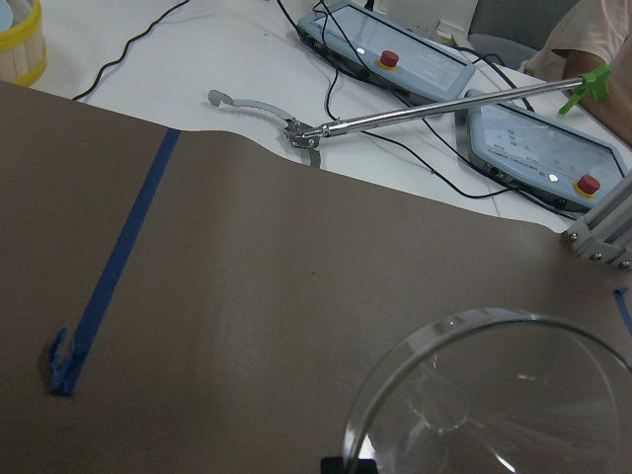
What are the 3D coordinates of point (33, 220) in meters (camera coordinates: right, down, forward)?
(-0.166, -0.011, 0.269)

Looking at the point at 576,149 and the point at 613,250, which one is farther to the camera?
the point at 576,149

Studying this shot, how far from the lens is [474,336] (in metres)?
0.21

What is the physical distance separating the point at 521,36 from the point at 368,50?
0.99 metres

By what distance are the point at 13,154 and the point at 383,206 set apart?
266mm

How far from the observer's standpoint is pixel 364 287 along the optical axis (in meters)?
0.31

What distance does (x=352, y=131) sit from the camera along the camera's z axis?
604 mm

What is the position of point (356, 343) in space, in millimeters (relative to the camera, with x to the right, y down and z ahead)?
(25, 63, 282)

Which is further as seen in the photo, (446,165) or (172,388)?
(446,165)

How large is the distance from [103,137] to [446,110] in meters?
0.50

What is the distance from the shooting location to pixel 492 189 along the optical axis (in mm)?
647

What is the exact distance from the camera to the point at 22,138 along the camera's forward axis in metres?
0.31

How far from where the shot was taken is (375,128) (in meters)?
0.66

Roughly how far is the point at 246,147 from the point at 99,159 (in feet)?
0.36

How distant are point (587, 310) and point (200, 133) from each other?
34.2cm

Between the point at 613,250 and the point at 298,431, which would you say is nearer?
the point at 298,431

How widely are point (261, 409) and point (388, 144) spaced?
0.48 meters

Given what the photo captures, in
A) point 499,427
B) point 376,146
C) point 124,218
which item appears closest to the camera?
point 499,427

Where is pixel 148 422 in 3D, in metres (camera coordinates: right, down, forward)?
(-0.079, 0.086, 0.216)

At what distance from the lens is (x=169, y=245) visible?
28.7 centimetres

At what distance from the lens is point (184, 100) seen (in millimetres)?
567

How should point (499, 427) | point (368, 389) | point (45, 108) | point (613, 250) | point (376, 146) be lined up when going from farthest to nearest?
point (376, 146)
point (613, 250)
point (45, 108)
point (499, 427)
point (368, 389)

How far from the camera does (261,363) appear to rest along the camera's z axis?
25.4 cm
